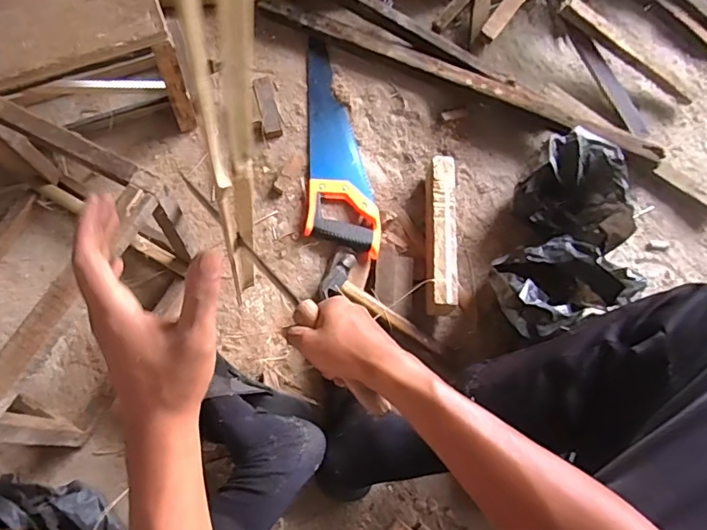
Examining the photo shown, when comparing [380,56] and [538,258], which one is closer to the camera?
[538,258]

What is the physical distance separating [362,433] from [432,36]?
27.35 inches

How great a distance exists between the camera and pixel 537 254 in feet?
2.470

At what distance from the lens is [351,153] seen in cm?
87.4

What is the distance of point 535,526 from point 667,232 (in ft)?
2.308

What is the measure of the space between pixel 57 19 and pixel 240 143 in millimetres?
464

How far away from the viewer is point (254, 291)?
2.515ft

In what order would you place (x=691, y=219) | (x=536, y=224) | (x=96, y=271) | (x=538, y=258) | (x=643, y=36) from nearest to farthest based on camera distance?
(x=96, y=271) → (x=538, y=258) → (x=536, y=224) → (x=691, y=219) → (x=643, y=36)

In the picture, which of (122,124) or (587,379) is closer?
(587,379)

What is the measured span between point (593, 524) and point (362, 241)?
1.710 feet

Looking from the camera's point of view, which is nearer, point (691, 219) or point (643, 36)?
point (691, 219)

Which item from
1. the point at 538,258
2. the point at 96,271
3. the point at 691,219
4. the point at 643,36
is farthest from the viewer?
the point at 643,36

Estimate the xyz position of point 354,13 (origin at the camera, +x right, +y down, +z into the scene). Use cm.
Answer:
(-0.5, -46.1, 94.7)

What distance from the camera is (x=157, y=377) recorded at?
29.6 centimetres

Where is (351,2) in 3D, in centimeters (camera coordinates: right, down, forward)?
(-1.0, -47.3, 93.0)

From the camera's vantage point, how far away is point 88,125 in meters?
0.823

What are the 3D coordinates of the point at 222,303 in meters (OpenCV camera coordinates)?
(-0.206, 0.059, 0.755)

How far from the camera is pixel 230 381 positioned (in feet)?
2.126

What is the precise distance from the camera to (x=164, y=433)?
11.67 inches

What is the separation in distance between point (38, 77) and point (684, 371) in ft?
2.667

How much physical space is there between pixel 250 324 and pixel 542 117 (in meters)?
0.607

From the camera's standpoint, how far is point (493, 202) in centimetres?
90.6

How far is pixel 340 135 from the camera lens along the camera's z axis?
2.906 feet
